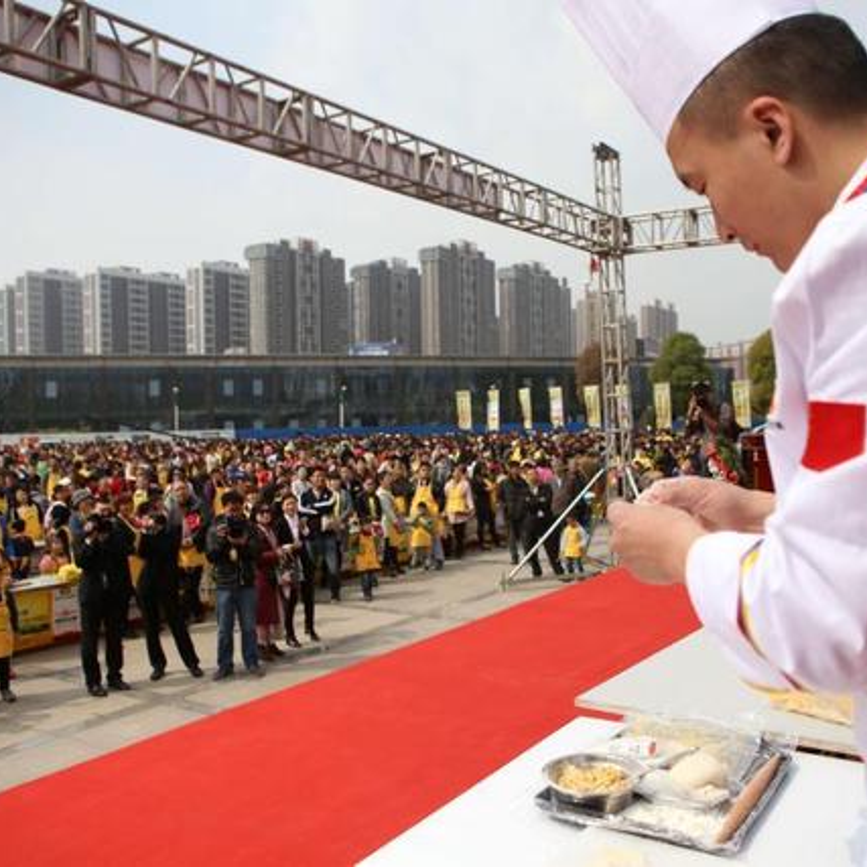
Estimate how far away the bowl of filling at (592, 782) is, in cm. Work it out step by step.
Edges: (542, 770), (635, 791)
Real size: about 24.3 cm
Apparent size = sqrt((635 - 542)^2 + (791 - 770)^2) = 95 px
Focal length: about 810 px
Depth = focal length * real size / apparent size = 810 * 24.3 / 95 = 207.2 cm
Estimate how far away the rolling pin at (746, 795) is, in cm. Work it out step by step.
Edges: (781, 754), (714, 845)
Real size: about 27.2 cm
Apparent size = sqrt((781 - 714)^2 + (845 - 754)^2) = 113 px
Depth = focal length * real size / apparent size = 810 * 27.2 / 113 = 195.0 cm
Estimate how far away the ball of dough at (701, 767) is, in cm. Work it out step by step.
Edges: (668, 772), (726, 765)
Real size: about 15.6 cm
Apparent size = sqrt((726 - 668)^2 + (772 - 765)^2) = 58 px
Depth = focal length * real size / apparent size = 810 * 15.6 / 58 = 217.9 cm
